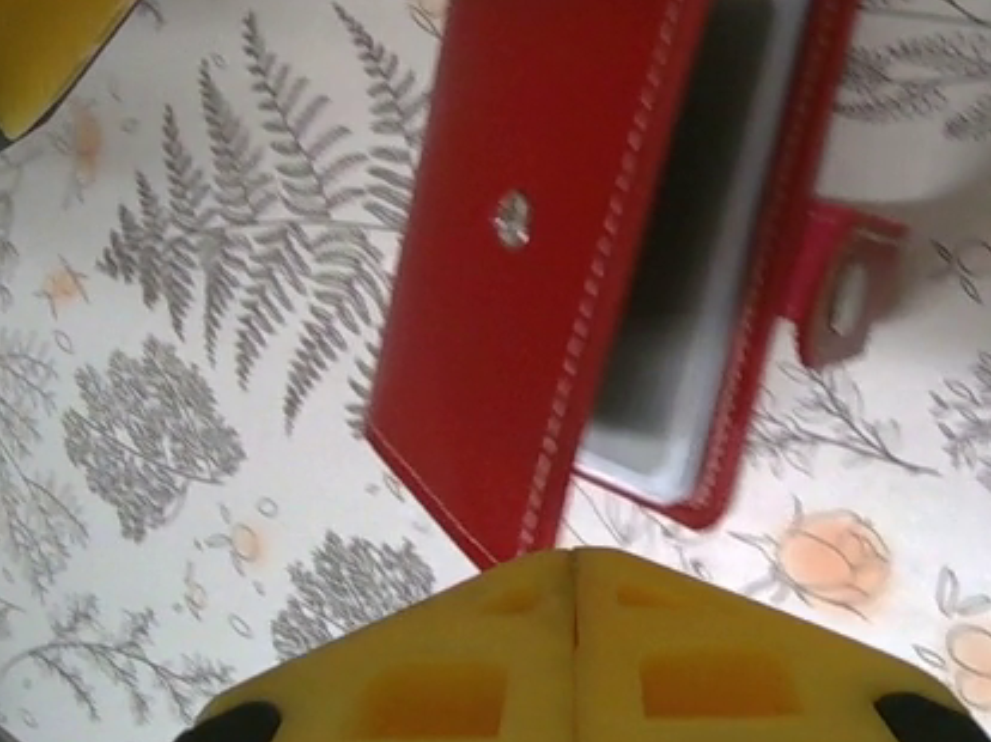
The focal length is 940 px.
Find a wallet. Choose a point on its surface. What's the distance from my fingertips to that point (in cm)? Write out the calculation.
Where the fingertips would meet: pixel (574, 592), depth ≈ 9.3 cm
Wallet: pixel (621, 226), depth ≈ 12.8 cm
Forward = object depth - fingertip depth = 12.8 - 9.3 = 3.5 cm
Right of the fingertips ≈ 0.7 cm
Down from the fingertips ≈ -3.7 cm
Total distance = √(forward² + right² + down²) = √(3.5² + 0.7² + (-3.7)²) = 5.1 cm
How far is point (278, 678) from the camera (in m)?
0.067
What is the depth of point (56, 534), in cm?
27.9
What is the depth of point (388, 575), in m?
0.214
